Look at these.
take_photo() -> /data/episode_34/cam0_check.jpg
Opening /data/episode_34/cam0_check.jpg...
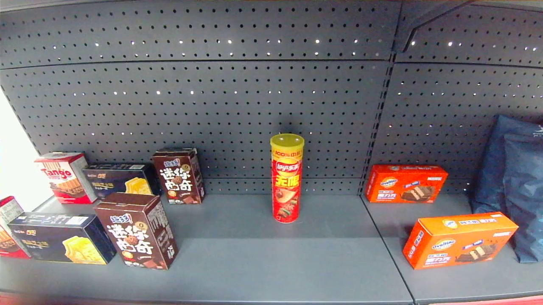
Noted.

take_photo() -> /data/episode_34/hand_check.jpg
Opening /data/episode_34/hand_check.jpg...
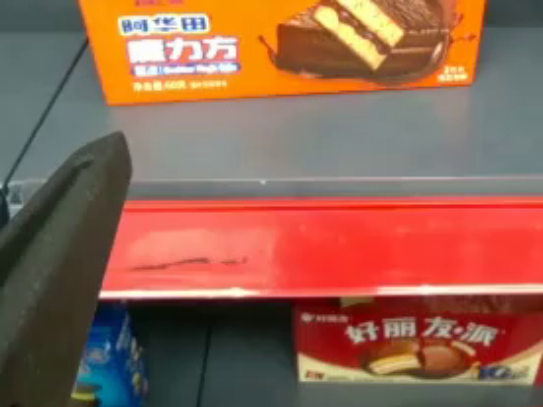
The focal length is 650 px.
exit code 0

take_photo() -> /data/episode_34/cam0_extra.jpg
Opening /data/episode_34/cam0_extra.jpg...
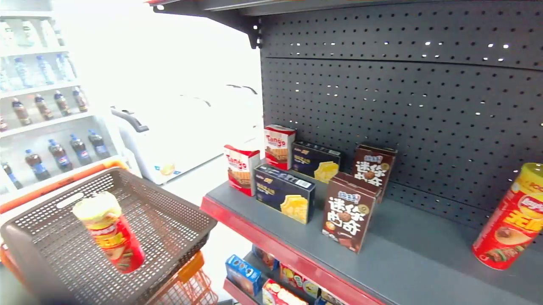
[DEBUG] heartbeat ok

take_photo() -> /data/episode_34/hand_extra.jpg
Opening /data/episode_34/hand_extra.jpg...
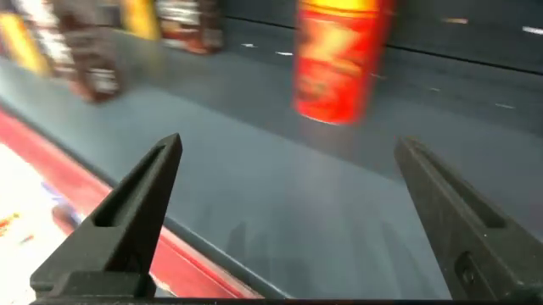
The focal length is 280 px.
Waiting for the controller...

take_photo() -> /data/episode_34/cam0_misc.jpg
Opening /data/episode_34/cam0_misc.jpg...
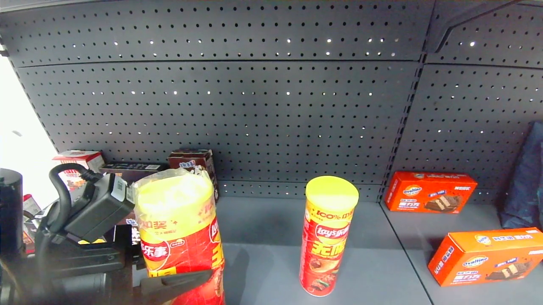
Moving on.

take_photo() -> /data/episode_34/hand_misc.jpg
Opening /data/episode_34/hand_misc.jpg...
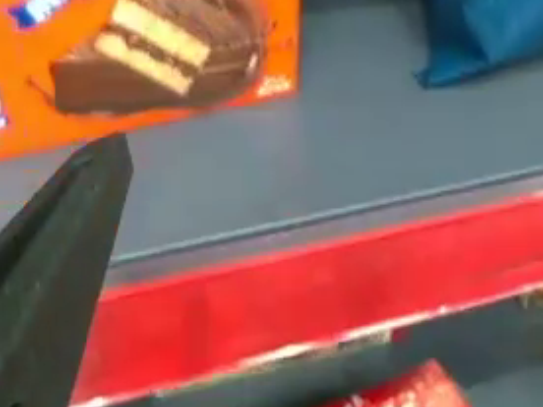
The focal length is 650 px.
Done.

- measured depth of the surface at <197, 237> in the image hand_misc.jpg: 0.223 m
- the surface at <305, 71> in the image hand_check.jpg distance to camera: 0.301 m
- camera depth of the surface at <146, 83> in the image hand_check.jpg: 0.307 m
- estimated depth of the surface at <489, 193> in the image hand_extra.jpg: 0.247 m
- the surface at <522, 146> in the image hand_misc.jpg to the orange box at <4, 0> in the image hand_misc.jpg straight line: 0.195 m
